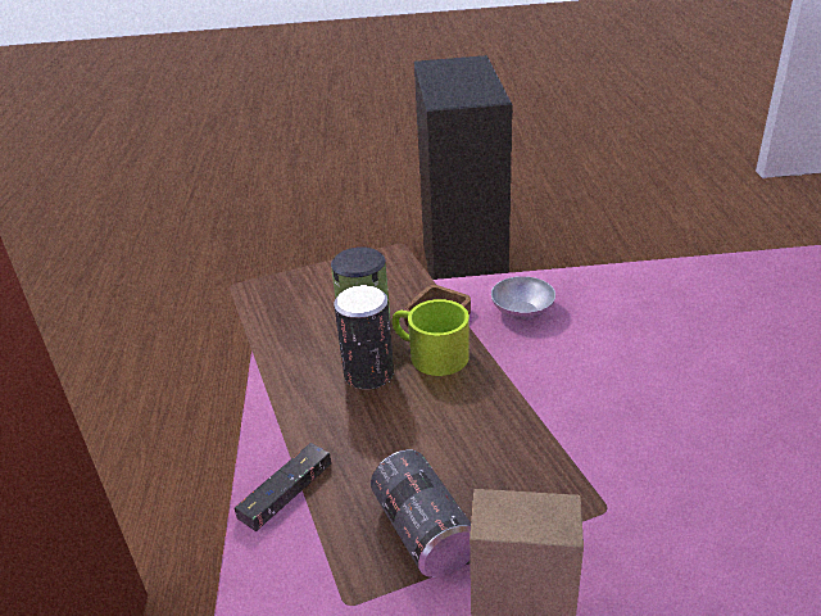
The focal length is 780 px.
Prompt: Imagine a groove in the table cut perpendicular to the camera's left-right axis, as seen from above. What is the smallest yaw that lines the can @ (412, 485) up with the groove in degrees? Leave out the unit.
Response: 24

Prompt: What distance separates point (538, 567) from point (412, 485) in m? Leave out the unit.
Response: 0.195

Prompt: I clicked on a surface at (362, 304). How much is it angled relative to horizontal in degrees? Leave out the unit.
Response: 0

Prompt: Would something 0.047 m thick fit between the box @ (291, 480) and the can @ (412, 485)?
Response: Yes.

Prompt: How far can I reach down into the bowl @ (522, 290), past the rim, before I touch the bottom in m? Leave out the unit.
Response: 0.029

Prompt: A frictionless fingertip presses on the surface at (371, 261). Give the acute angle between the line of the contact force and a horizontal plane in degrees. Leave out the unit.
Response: 89

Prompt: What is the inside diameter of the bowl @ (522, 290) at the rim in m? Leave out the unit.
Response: 0.088

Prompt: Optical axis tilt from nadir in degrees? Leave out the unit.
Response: 55

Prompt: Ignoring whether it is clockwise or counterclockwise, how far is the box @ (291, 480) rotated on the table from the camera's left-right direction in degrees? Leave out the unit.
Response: 52

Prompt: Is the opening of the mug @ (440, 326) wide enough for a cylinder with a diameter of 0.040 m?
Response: Yes.

